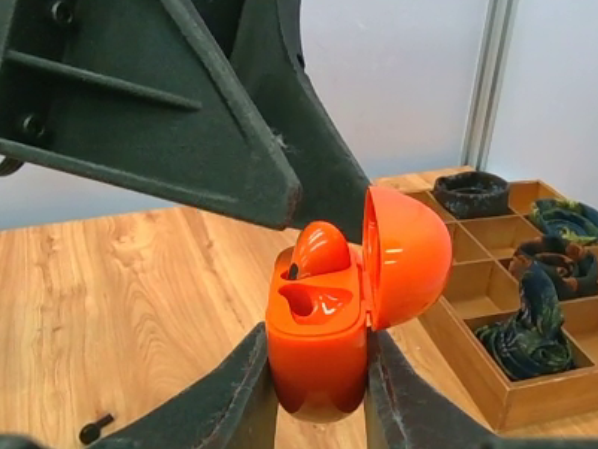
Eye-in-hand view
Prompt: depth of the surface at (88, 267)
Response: The depth is 64.9 centimetres.

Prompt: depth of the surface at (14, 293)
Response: The depth is 60.5 centimetres.

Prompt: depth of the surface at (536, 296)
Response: The depth is 46.8 centimetres.

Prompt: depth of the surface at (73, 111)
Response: The depth is 15.8 centimetres.

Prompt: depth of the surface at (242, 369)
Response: The depth is 11.0 centimetres.

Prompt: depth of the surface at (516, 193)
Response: The depth is 75.6 centimetres.

